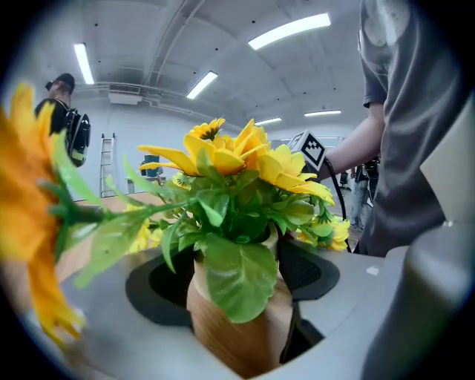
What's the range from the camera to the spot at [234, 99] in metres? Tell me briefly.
Depth: 3.86 meters.

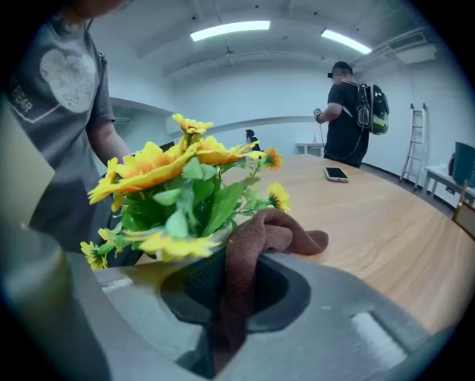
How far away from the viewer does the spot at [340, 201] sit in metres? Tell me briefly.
Roughly 0.24 meters from the viewpoint.

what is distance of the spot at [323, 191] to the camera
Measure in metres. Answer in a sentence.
It's 0.30 meters away.

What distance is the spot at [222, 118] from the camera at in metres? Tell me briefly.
About 2.57 meters.

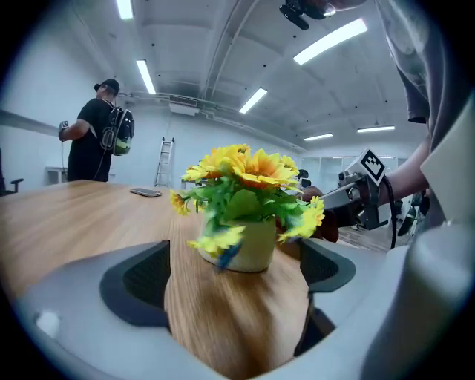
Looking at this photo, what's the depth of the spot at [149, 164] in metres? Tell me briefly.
Somewhere near 3.19 meters.

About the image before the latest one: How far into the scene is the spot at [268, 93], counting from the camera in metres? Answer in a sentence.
The spot at [268, 93] sits about 2.21 meters away.

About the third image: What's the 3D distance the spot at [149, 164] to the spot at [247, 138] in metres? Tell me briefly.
Roughly 3.83 meters in a straight line.

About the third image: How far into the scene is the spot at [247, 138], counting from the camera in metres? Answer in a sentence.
The camera is 4.43 meters from the spot at [247, 138].

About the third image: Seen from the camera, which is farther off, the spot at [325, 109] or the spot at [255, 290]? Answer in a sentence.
It's the spot at [325, 109].

